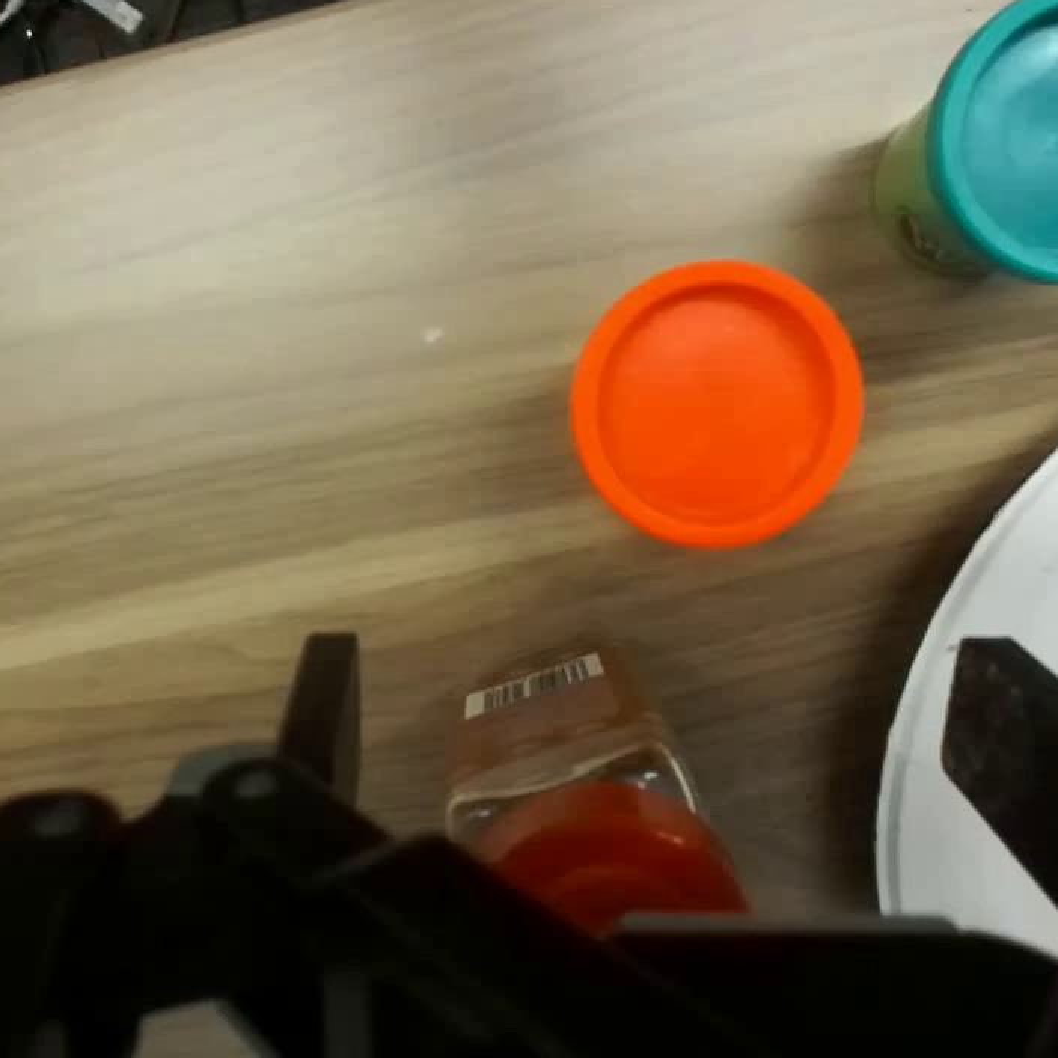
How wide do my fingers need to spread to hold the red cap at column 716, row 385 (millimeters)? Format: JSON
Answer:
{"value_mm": 51}
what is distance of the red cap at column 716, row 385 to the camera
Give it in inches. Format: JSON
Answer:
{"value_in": 7.8}
